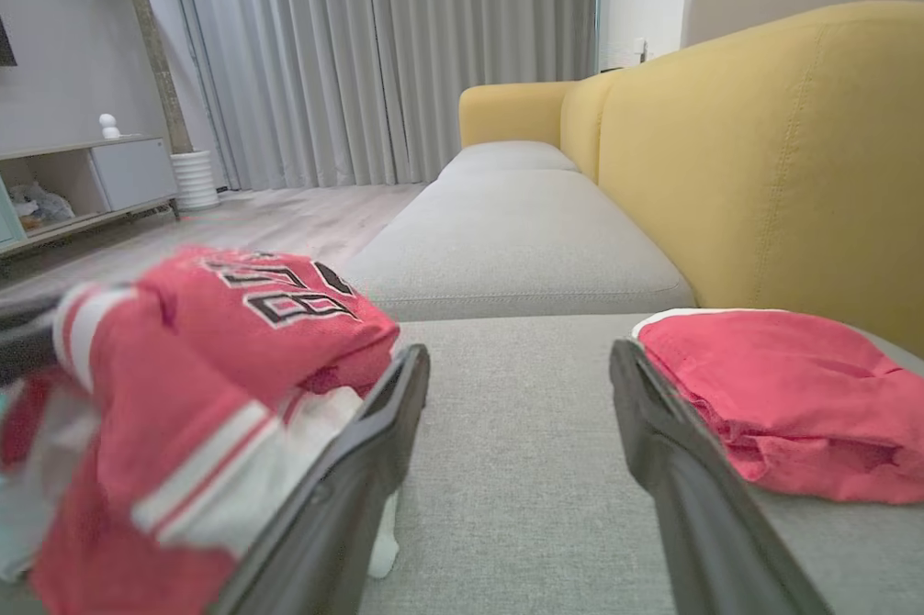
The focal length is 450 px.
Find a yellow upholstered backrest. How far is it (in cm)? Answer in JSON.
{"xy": [808, 139], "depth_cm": 49.5}
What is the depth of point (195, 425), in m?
0.176
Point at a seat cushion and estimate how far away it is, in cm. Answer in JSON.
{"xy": [510, 244], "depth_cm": 72.2}
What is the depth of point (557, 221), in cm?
84.4
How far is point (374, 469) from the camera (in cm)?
7.7
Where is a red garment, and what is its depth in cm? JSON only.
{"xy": [840, 430], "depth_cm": 24.0}
